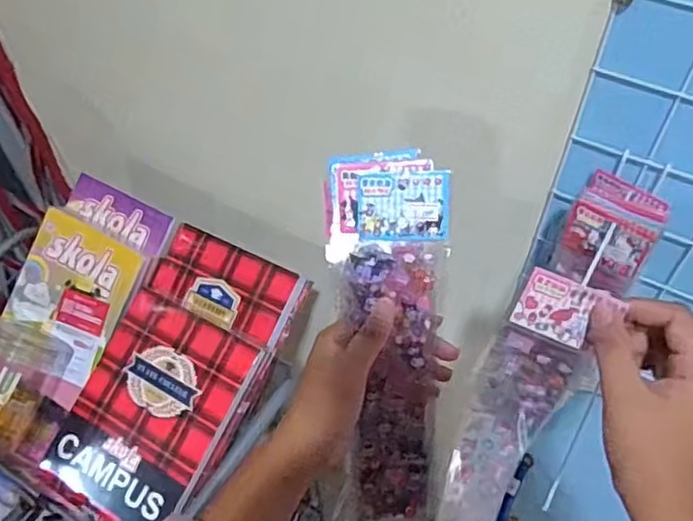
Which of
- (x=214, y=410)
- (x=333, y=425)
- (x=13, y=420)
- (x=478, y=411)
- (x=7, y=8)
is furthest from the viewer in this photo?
(x=7, y=8)

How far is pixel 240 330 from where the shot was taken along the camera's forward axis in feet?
2.426

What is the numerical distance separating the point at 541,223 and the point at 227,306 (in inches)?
15.01

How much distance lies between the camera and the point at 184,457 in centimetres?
67.7

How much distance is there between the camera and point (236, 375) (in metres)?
0.694

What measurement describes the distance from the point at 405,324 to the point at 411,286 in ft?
0.094

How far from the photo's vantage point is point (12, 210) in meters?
1.051

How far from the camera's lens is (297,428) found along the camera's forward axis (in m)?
0.411

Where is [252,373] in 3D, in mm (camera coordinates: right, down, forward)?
(-104, 125, 700)

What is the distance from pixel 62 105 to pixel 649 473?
38.06 inches

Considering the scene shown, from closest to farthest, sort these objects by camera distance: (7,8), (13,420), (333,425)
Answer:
(333,425) → (13,420) → (7,8)

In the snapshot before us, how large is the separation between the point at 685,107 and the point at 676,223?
111mm

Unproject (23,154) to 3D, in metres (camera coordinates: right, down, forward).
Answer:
(-0.535, -0.176, 1.050)

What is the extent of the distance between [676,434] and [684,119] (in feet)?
0.726

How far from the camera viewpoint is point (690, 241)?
1.676ft

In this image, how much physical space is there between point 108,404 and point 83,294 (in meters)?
0.148

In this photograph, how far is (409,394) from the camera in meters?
0.466

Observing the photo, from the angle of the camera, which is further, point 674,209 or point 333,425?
point 674,209

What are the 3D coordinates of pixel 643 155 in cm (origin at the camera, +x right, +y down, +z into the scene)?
(22.2, -7.9, 47.9)

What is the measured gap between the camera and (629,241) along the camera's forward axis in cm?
46.3

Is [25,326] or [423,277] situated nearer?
[423,277]

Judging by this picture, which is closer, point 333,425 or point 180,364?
point 333,425

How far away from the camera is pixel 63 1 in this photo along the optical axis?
3.094ft
